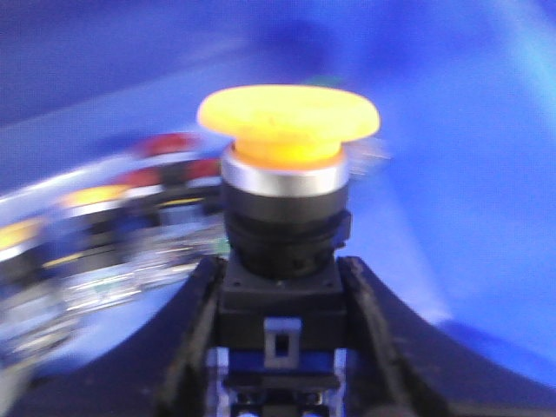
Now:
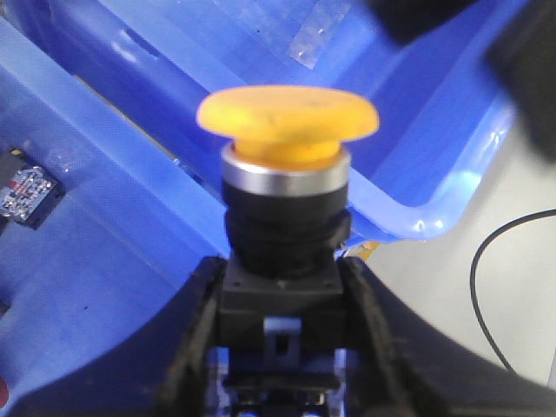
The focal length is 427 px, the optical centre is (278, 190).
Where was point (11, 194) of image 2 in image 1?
hidden
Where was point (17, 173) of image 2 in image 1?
hidden
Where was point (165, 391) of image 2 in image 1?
on the gripper
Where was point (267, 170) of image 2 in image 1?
moved
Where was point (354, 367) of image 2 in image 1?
on the gripper
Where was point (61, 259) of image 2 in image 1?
hidden
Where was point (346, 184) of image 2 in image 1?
moved
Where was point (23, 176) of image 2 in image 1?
hidden
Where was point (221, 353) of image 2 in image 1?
on the gripper
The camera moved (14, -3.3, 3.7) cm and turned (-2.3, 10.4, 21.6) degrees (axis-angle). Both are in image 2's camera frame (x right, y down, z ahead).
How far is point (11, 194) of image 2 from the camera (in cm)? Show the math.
Match in image 1: hidden, so can't triangulate
Estimated depth ~ 28.0 cm
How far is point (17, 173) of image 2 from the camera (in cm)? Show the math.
Match in image 1: hidden, so can't triangulate
Estimated depth ~ 28.5 cm
